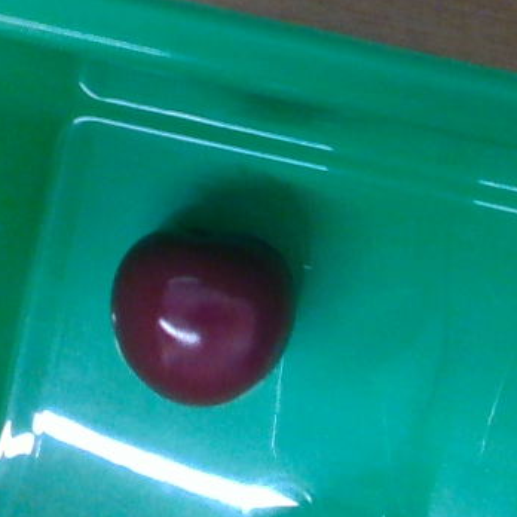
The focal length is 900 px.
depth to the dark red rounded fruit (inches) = 9.9
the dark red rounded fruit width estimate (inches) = 2.0
